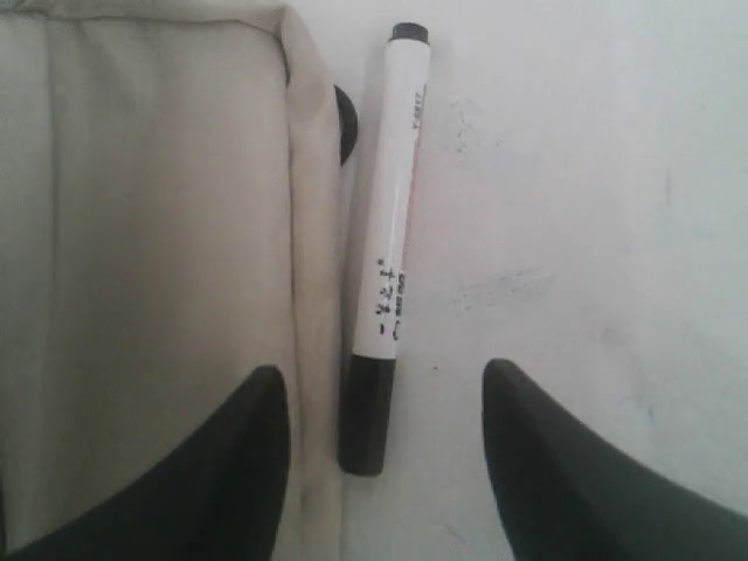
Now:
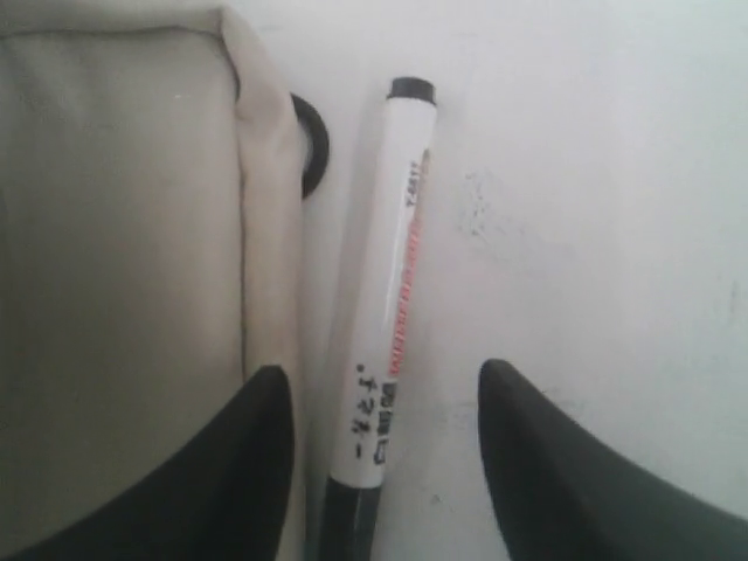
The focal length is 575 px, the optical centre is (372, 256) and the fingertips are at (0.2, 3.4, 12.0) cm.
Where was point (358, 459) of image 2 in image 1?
[381, 335]
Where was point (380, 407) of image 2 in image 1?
[397, 293]
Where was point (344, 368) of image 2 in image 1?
[364, 263]
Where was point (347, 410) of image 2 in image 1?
[370, 297]
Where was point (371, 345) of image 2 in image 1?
[386, 244]
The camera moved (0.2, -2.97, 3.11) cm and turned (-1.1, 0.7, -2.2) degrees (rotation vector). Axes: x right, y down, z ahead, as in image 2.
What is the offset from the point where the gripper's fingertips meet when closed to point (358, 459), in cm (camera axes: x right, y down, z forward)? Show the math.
In image 1: (381, 335)
Lens distortion: small
Corrected for the turn = (381, 335) rotated by (1.1, -0.7, 2.2) degrees = (371, 324)
Shift in y = 324 - 459 = -135 px
Pixels from centre = 324 - 256 = 68 px
Depth = (focal length * move down - pixels from centre * move ahead) / shift = (575 * (-2.97) - 68 * 3.11) / (-135) = (-1707.75 - 211.48) / (-135) = -1919.23 / (-135) = 14.2 cm
Right of the camera = (x - centre x) * depth / focal length = (358 - 372) * 14.2 / 575 = -0.3 cm
Down from the camera = (y - centre y) * depth / focal length = (459 - 256) * 14.2 / 575 = 5.0 cm
From the fingertips = (right, down, depth) - fingertips = (-0.3, 5.0, 14.2) - (0.2, 3.4, 12.0) = (-0.5, 1.6, 2.2) cm
Between the fingers? no
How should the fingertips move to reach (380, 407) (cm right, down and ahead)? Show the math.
In image 1: (397, 293)
Lens distortion: small
Corrected for the turn = (397, 293) rotated by (1.1, -0.7, 2.2) degrees = (389, 283)
Shift in y = 283 - 407 = -124 px
Pixels from centre = 283 - 256 = 27 px
Depth = (focal length * move down - pixels from centre * move ahead) / shift = (575 * (-2.97) - 27 * 3.11) / (-124) = (-1707.75 - 83.97) / (-124) = -1791.72 / (-124) = 14.4 cm
Right of the camera = (x - centre x) * depth / focal length = (380 - 372) * 14.4 / 575 = 0.2 cm
Down from the camera = (y - centre y) * depth / focal length = (407 - 256) * 14.4 / 575 = 3.8 cm
From the fingertips = (right, down, depth) - fingertips = (0.2, 3.8, 14.4) - (0.2, 3.4, 12.0) = (0.0, 0.4, 2.4) cm
Between the fingers? no
